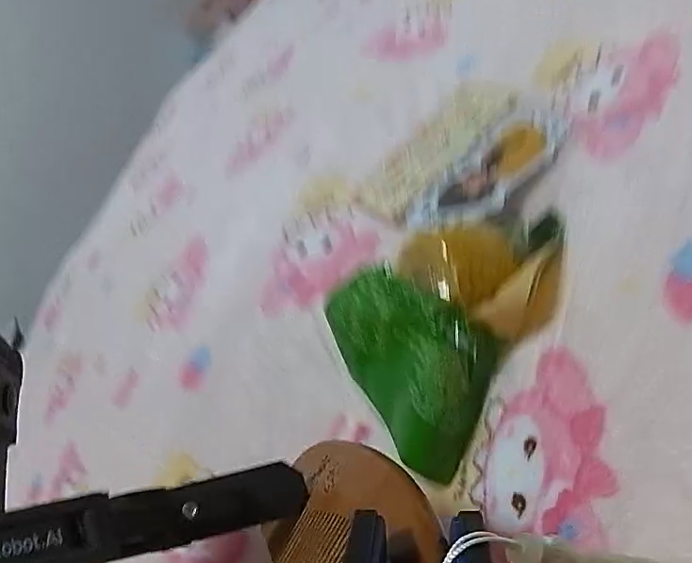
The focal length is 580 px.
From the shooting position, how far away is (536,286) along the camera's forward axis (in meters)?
0.233

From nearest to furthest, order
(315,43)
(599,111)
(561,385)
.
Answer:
(561,385) → (599,111) → (315,43)

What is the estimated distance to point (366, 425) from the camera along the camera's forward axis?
258 millimetres

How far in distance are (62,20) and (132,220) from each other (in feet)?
5.284

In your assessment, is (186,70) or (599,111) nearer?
(599,111)

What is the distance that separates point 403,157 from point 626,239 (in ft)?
0.541

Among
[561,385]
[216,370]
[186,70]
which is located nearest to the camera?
[561,385]

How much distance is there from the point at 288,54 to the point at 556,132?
0.424 meters

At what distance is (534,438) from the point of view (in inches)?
7.88

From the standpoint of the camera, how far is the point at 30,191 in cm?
176.3

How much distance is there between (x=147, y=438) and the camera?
371mm

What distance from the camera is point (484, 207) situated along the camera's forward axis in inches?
11.04

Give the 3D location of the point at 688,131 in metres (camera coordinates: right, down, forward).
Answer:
(0.147, -0.072, 0.220)

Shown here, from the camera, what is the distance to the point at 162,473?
33.9cm

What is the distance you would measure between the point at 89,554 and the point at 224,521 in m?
0.044

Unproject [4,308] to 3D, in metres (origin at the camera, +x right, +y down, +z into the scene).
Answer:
(-1.154, 0.046, 1.721)

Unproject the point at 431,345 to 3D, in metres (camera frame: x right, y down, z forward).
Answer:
(0.034, 0.026, 0.230)

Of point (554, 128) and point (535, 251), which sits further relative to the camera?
point (554, 128)

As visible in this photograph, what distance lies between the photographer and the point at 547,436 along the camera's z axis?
19.7 cm

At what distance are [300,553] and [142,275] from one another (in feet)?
1.358

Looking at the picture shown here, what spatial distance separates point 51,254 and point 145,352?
1.636 m

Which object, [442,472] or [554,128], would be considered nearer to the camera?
[442,472]

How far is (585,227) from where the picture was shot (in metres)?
0.236
